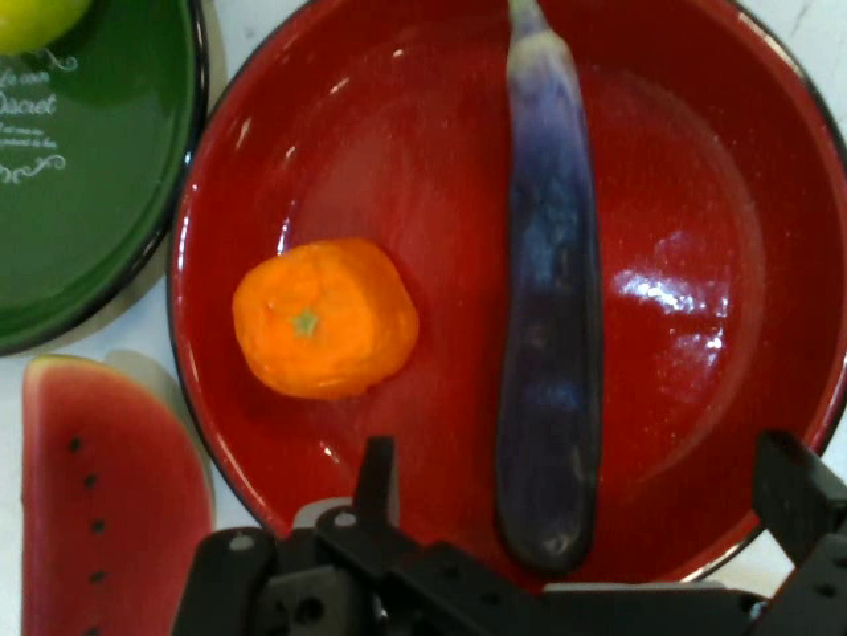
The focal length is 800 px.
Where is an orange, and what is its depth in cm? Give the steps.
Location: (324, 318)
Edges: (245, 360), (404, 284)
Span in the image = sqrt((404 - 245)**2 + (360 - 284)**2) = 176 px
Real span ~ 6.6 cm
Distance = focal length * real span / span in the image = 800 * 6.6 / 176 = 30.0 cm
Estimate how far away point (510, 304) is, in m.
0.284
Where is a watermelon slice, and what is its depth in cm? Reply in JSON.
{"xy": [107, 504], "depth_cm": 29.4}
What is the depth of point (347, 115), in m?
0.319
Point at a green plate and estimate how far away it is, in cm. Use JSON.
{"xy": [80, 200], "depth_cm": 35.2}
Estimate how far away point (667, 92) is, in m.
0.290
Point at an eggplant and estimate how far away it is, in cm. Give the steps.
Location: (545, 331)
Edges: (544, 571), (560, 38)
Span in the image = sqrt((560 - 544)**2 + (571 - 38)**2) = 533 px
Real span ~ 18.1 cm
Distance = focal length * real span / span in the image = 800 * 18.1 / 533 = 27.2 cm
